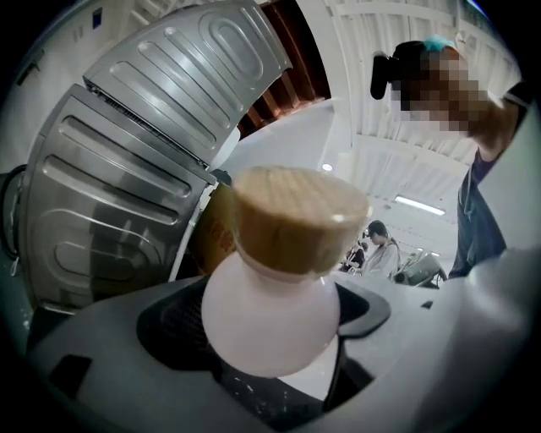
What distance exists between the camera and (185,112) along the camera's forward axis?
26.2 cm

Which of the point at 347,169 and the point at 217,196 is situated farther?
the point at 347,169

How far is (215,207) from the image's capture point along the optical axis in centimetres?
65.8

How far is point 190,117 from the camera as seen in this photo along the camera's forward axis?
281 mm

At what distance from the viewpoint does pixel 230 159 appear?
1.77 m

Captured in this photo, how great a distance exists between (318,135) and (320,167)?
41.7 centimetres

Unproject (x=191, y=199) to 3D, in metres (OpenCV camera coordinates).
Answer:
(-0.255, -0.050, 0.375)

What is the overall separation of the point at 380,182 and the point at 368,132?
52.65 inches

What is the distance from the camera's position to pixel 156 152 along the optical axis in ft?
0.81

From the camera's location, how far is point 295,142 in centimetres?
130.4

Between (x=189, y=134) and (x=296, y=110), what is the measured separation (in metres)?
1.53

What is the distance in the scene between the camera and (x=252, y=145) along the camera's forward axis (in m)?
1.63

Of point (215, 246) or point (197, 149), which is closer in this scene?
point (197, 149)

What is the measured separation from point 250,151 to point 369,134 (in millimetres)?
1804

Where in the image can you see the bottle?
[271,318]

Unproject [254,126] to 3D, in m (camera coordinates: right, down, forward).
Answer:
(-0.209, -1.159, 1.473)

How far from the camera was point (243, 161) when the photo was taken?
63.53 inches

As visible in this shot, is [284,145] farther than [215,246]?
Yes
